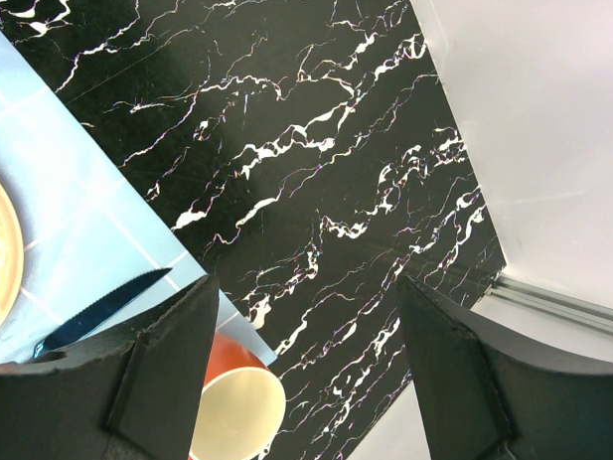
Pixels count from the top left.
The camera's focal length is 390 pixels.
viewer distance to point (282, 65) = 37.5 centimeters
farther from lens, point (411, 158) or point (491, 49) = point (411, 158)
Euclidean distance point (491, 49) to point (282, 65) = 22.6 centimeters
